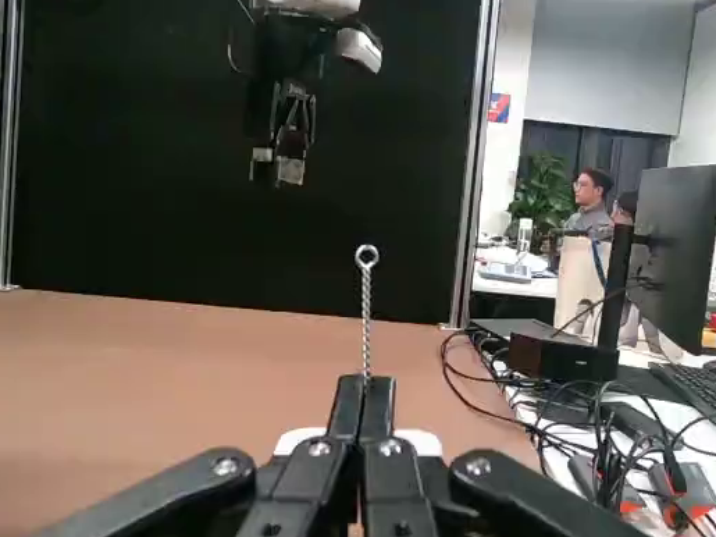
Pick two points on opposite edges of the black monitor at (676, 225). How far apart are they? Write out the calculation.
True span ≈ 31.6 cm
Edge pixels: (662, 331), (684, 167)
Span in pixels = √((684 − 662)² + (331 − 167)²) = 165 px
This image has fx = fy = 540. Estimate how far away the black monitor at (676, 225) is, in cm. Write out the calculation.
Distance = focal length × true span / span in pixels = 540 × 31.6 / 165 = 103.4 cm
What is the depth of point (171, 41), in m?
1.303
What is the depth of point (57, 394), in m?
0.792
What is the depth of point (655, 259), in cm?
109.2
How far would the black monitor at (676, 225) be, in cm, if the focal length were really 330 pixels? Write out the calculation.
Distance = focal length × true span / span in pixels = 330 × 31.6 / 165 = 63.2 cm
